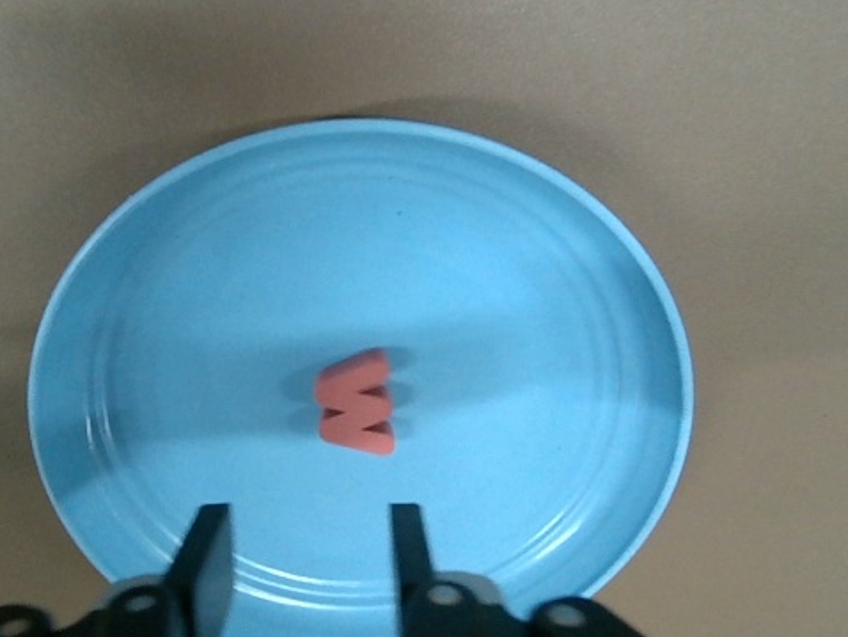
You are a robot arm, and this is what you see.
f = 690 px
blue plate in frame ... yes
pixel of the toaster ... not visible
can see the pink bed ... no
